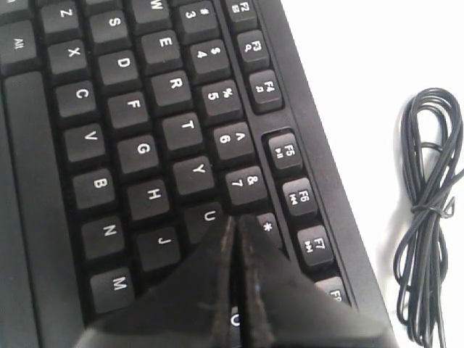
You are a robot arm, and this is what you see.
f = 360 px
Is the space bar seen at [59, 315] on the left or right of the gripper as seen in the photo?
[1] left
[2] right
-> [1] left
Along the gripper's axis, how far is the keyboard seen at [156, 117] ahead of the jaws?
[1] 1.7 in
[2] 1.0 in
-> [1] 1.7 in
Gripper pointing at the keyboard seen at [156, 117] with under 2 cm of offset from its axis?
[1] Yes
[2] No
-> [2] No
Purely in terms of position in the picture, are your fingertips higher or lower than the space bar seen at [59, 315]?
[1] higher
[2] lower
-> [1] higher
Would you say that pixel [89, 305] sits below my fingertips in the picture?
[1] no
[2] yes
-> [2] yes
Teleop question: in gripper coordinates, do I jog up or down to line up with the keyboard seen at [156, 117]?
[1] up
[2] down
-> [1] up
